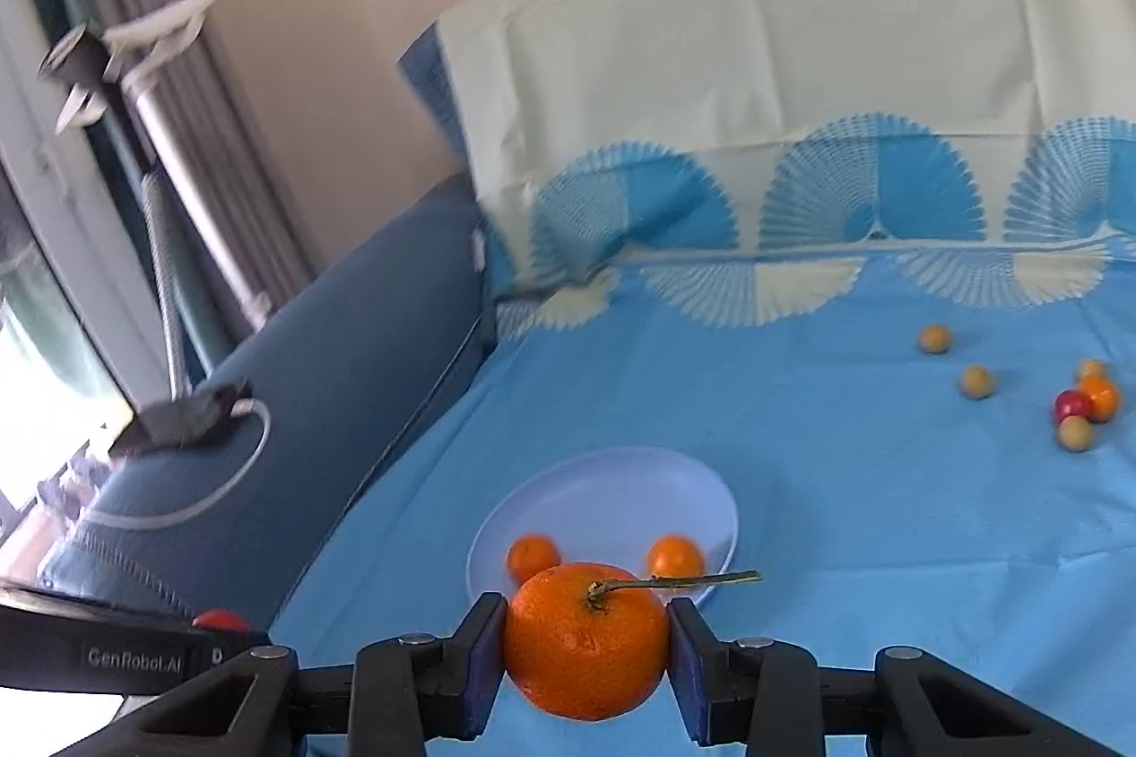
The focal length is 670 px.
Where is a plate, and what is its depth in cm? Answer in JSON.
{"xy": [607, 502], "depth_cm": 52.3}
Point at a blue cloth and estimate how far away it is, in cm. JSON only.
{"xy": [1131, 587], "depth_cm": 31.0}
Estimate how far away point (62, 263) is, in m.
0.904
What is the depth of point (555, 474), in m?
0.543
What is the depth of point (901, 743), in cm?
7.1
